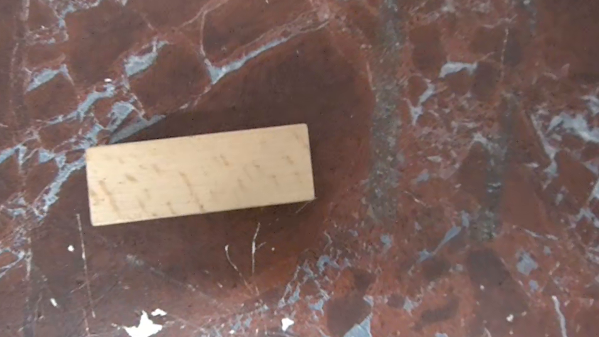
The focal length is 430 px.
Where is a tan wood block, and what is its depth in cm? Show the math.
Pixel: (173, 177)
Endpoints: (88, 187), (310, 160)
Size in the image = sqrt((310 - 88)^2 + (187 - 160)^2) = 224 px
Real size: about 7.4 cm
Distance from the camera = focal length * real size / size in the image = 430 * 7.4 / 224 = 14.2 cm
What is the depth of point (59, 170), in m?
0.155
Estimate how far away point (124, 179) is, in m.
0.141
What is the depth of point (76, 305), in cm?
15.3
